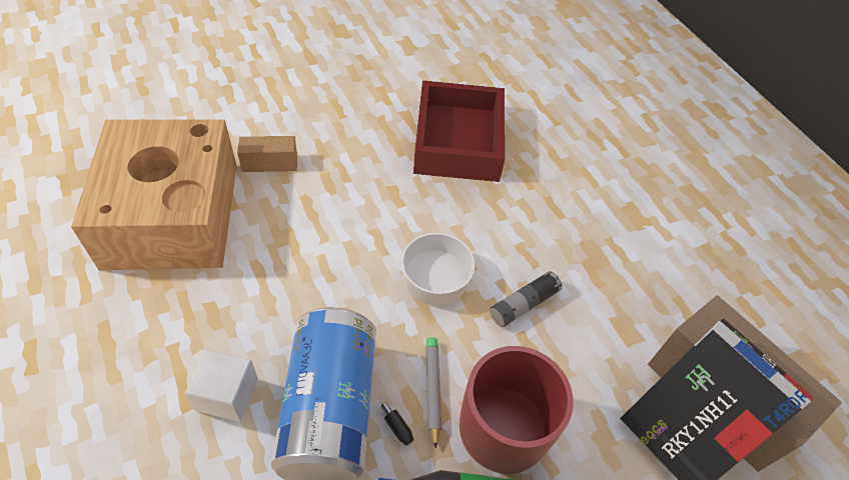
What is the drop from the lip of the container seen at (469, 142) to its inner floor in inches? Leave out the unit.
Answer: 1.1
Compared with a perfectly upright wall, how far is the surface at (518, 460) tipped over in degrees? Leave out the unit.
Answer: 1
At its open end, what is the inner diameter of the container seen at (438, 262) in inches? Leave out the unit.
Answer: 2.5
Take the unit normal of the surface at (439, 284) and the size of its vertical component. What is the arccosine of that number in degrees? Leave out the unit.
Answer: 0
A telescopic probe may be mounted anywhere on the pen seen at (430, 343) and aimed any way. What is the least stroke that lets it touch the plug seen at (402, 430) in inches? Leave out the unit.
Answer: 0.5
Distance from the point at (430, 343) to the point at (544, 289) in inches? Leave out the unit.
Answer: 4.6
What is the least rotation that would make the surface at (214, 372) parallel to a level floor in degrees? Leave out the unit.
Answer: 0
